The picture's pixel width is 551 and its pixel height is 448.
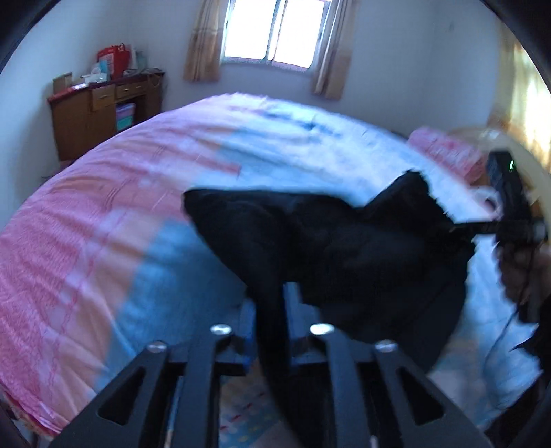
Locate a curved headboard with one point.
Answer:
(530, 179)

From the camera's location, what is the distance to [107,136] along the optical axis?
1.122 meters

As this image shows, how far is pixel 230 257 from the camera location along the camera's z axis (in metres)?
0.132

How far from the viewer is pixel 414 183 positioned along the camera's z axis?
0.214 metres

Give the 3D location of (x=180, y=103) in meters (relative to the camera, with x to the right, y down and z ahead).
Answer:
(-0.951, -1.416, 1.802)

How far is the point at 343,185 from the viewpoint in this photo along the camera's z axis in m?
0.339

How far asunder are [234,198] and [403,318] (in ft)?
0.528

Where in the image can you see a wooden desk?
(103, 114)

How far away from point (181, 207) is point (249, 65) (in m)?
2.156

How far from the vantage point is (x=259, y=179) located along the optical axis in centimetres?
29.2

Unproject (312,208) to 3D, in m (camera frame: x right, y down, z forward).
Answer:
(0.037, -0.023, 0.178)

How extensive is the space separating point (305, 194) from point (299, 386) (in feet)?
0.500

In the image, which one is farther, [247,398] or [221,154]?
[221,154]

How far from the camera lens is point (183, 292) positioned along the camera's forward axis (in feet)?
0.487

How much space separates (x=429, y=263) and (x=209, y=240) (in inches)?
7.63

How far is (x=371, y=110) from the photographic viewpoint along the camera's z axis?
5.783 feet

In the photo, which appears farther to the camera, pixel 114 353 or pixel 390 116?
pixel 390 116

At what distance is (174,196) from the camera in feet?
0.712

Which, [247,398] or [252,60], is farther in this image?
[252,60]

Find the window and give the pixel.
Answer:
(275, 31)

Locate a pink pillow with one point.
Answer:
(444,148)
